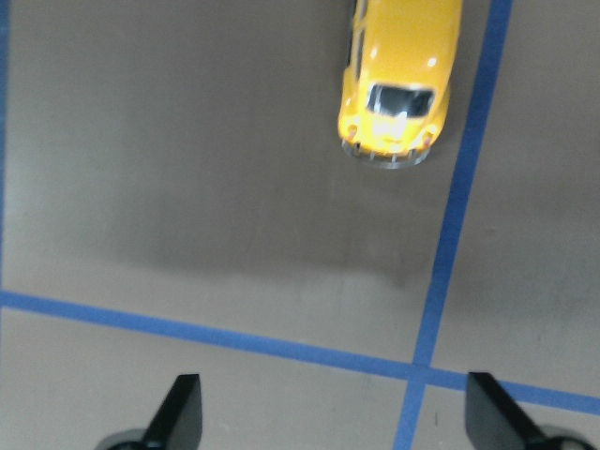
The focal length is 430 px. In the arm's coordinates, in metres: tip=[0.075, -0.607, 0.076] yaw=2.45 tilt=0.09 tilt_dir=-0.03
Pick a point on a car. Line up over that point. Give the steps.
Car: pixel (403, 42)
Spot straight below the gripper: (335, 310)
Offset right in the image ≈ 0.026 m
Offset up in the image ≈ 0.127 m
Image right, in the arm's axes = (cos(yaw), sin(yaw)) = (cos(2.45), sin(2.45)) = (-0.770, 0.638)
Image up, in the arm's axes = (-sin(yaw), cos(yaw)) = (-0.638, -0.770)
Move = offset right × image right + offset up × image up = 0.026 × (-0.770, 0.638) + 0.127 × (-0.638, -0.770) = (-0.101, -0.081) m
Goal = tip + move = (0.075, -0.607) + (-0.101, -0.081) = (-0.026, -0.688) m
Length of the move = √((-0.101)² + (-0.081)²) = 0.129 m
Lined up before moving (within 0.02 m)? 0.129 ≥ 0.02, so no
